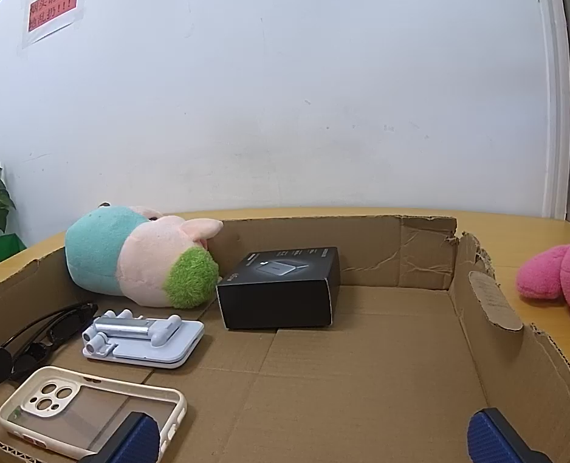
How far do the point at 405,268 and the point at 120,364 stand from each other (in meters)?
0.30

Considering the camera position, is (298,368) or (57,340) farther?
(57,340)

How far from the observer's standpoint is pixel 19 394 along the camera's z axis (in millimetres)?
221

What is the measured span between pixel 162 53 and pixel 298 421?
942 millimetres

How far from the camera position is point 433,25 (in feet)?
2.40

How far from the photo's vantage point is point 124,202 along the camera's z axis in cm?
99.2

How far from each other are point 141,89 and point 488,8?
888 mm

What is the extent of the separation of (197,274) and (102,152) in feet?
2.64

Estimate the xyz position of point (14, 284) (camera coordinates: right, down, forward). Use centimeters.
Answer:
(-27.4, 3.7, 30.3)

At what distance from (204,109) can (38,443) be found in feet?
2.73

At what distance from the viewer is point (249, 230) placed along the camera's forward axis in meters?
0.42

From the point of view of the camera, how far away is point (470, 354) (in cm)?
25.8

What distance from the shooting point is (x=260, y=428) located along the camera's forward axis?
20.4cm

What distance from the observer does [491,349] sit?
21.9 cm

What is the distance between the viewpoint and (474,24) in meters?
0.71

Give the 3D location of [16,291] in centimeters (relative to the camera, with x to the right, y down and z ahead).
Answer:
(-27.3, 4.5, 30.4)

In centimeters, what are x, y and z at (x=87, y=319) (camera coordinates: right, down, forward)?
(-21.0, 8.3, 34.6)

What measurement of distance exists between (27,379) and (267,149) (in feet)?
2.42

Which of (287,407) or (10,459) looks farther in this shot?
(287,407)

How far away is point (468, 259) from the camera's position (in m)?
0.32

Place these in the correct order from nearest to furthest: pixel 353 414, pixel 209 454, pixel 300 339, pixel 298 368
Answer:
1. pixel 209 454
2. pixel 353 414
3. pixel 298 368
4. pixel 300 339

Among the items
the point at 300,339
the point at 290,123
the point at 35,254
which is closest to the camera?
the point at 300,339
